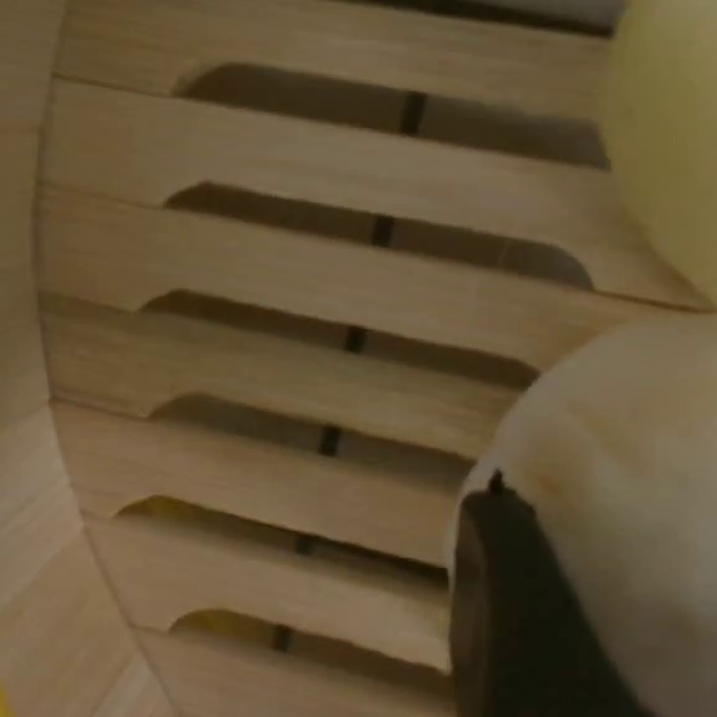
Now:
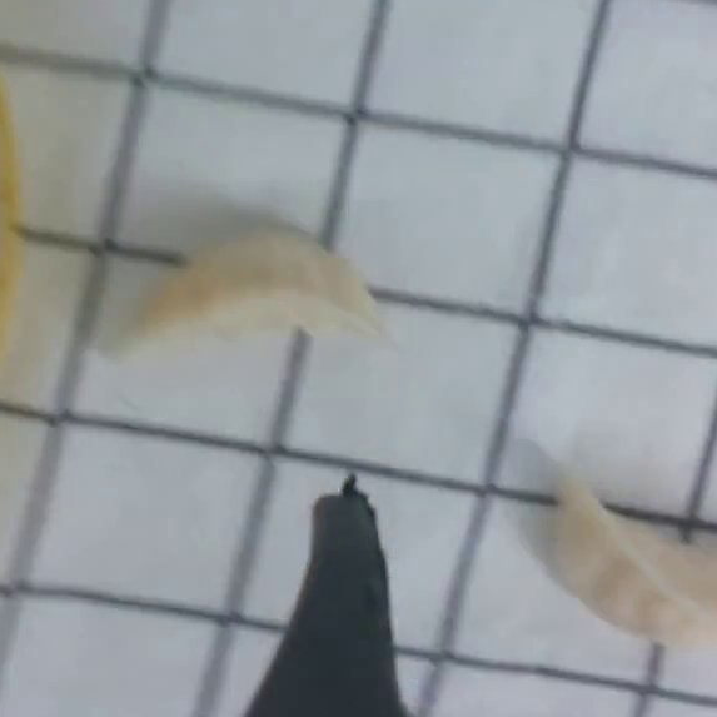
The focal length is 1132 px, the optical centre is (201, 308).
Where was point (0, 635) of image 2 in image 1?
out of view
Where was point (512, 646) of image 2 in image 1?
out of view
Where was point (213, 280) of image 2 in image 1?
out of view
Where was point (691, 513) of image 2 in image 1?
out of view
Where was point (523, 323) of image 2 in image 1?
out of view
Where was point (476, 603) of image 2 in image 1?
out of view
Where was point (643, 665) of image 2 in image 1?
out of view
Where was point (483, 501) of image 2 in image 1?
out of view
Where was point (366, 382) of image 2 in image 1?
out of view
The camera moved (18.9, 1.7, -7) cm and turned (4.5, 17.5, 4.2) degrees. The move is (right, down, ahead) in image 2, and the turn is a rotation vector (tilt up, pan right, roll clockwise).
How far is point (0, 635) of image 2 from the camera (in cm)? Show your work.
Same point in image 1: out of view, so can't triangulate
Depth ≈ 24.6 cm
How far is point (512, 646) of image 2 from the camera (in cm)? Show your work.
Same point in image 1: out of view, so can't triangulate
Depth ≈ 25.0 cm
